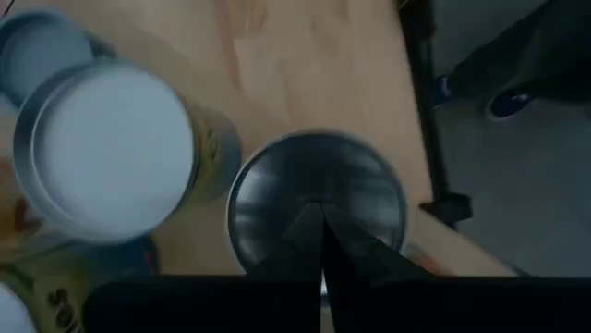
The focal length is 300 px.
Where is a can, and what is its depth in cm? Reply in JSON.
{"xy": [126, 156], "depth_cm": 11.2}
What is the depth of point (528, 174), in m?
1.225
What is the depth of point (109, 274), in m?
0.161
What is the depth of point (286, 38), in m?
0.351
